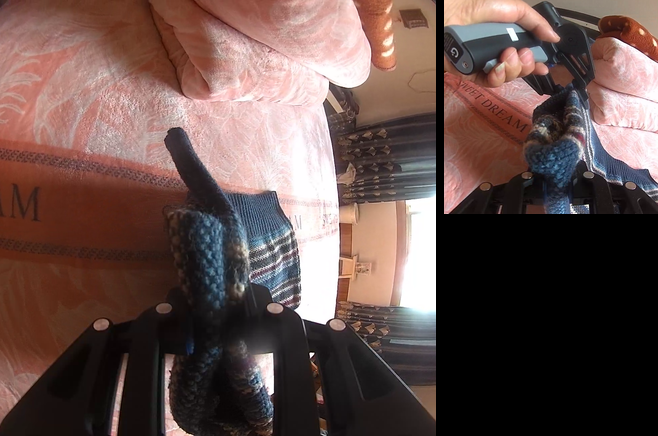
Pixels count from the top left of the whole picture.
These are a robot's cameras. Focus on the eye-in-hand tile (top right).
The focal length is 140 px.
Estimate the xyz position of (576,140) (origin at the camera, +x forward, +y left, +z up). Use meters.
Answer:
(0.084, -0.016, -0.021)

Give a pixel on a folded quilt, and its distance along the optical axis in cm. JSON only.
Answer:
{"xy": [635, 86], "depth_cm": 44.9}

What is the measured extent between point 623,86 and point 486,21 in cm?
51.7

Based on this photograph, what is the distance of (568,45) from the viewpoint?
162mm

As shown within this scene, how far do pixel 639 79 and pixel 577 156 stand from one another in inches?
18.90

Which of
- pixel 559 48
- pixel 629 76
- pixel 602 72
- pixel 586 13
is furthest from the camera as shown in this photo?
pixel 586 13

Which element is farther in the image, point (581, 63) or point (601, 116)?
point (601, 116)

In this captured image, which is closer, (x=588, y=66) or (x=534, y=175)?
(x=534, y=175)

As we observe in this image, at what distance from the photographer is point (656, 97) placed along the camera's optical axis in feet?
1.54

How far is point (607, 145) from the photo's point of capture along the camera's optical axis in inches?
16.74

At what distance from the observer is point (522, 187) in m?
0.07

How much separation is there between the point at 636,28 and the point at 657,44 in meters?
0.12

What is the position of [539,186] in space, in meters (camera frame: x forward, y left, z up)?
(0.072, 0.008, -0.047)

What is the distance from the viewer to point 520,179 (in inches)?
2.94

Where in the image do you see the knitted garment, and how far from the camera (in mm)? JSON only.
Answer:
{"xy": [555, 157], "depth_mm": 76}

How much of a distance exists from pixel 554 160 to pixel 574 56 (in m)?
0.14

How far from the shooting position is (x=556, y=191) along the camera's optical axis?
0.08 metres

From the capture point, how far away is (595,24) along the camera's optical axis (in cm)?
136.7

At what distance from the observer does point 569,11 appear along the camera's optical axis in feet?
4.67
